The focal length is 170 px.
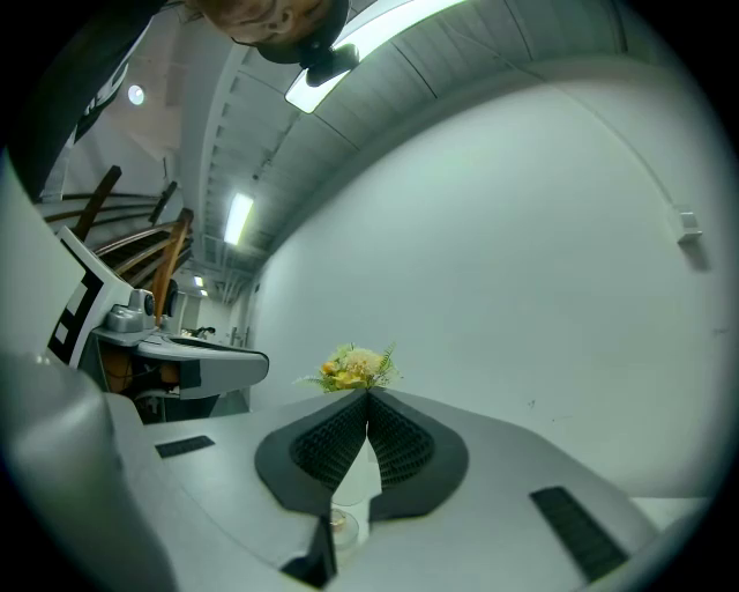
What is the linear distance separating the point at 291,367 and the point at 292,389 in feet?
0.491

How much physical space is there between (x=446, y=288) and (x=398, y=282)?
0.185 m

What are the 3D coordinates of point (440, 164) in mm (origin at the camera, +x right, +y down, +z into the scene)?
(299, -560, 617)

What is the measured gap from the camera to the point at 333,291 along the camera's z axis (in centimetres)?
93.9

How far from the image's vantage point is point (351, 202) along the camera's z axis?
1.063m

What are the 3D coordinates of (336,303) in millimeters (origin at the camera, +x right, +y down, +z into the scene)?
(-177, 44, 887)

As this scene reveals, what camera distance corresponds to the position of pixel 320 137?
3.801ft

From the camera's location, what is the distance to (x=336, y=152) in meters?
1.321

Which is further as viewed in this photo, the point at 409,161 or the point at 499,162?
the point at 409,161

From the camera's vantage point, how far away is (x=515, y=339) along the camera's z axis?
339 millimetres

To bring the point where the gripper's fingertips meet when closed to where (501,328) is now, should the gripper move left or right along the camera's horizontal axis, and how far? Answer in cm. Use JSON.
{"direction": "right", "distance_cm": 33.1}

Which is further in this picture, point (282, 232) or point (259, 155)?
point (282, 232)

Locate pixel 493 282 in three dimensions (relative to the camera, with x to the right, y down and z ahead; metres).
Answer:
(0.326, -0.033, 0.407)

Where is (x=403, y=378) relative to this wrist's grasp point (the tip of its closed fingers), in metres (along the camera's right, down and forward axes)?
(0.111, 0.213, 0.412)

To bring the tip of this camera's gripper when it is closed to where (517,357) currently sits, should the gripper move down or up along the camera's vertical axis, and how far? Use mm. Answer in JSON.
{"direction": "down", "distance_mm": 94}

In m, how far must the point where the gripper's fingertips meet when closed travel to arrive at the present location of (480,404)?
0.431

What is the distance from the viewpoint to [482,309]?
41.5 centimetres

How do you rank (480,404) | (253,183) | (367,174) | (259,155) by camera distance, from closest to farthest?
(480,404)
(367,174)
(259,155)
(253,183)

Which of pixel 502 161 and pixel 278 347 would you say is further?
pixel 278 347

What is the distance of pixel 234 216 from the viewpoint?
5.274ft

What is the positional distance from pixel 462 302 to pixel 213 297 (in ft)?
18.283

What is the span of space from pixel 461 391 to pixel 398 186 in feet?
2.881

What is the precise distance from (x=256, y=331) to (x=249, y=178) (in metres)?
1.819

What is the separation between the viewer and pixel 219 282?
3639 mm

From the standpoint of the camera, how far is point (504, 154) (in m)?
0.422

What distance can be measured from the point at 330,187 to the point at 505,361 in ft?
5.730

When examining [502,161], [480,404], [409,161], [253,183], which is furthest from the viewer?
[253,183]
